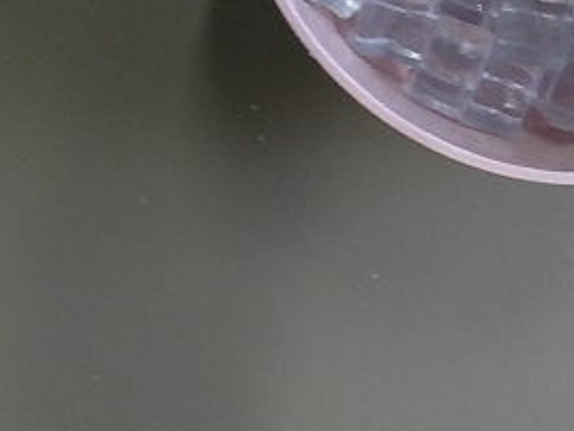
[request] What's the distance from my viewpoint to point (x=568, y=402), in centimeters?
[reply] 36.9
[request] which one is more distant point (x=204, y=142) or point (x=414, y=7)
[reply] point (x=204, y=142)
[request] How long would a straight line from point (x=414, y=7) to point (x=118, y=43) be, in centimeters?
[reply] 12.1
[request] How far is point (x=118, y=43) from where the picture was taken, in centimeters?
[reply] 38.5
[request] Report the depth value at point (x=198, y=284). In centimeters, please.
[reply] 38.3
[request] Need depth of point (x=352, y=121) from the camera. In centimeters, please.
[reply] 37.7
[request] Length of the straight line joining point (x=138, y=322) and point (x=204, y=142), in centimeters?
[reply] 7.2
